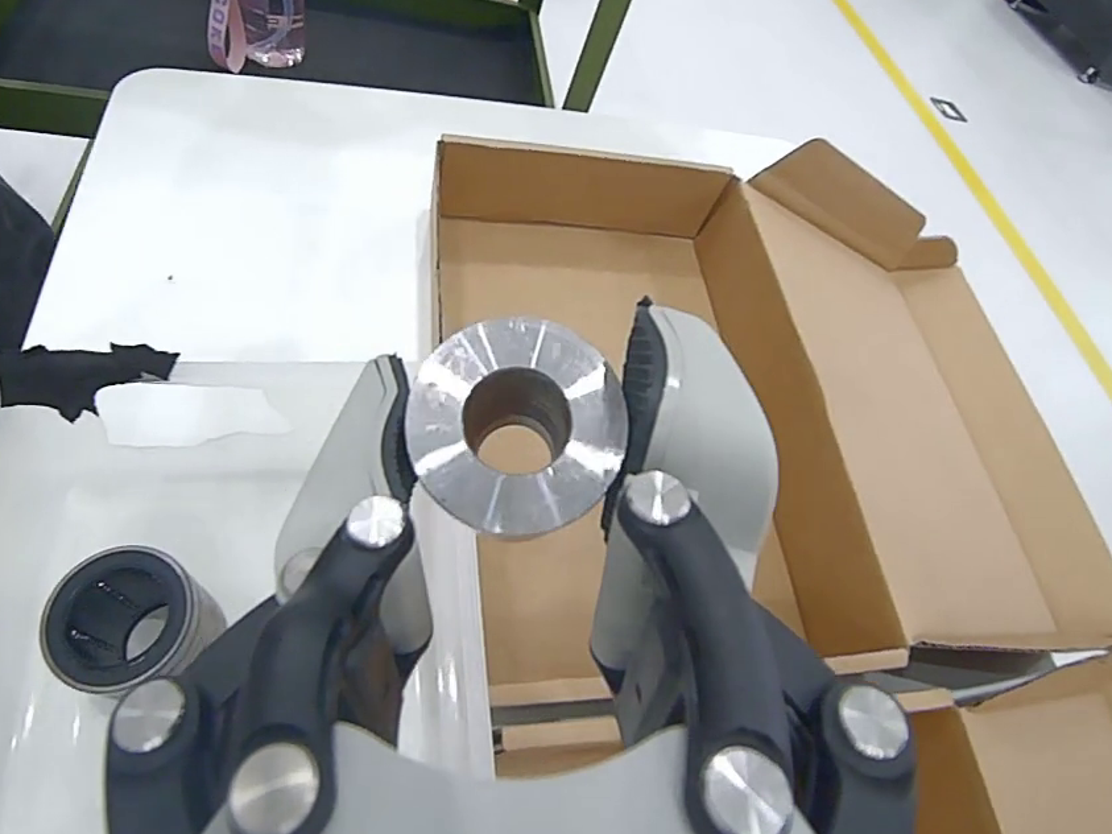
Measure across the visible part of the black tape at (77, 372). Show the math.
Physical size ≈ 5.9 cm
Opposite edges: (0, 384), (161, 382)
Apparent size = sqrt((161 - 0)^2 + (384 - 382)^2) = 161 px
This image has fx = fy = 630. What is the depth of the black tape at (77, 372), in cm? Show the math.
Depth = focal length * physical size / apparent size = 630 * 5.9 / 161 = 23.1 cm
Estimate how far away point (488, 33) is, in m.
0.91
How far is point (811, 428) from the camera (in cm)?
35.7
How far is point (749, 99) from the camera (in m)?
1.80
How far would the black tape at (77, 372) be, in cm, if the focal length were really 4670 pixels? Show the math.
Depth = focal length * physical size / apparent size = 4670 * 5.9 / 161 = 171.1 cm
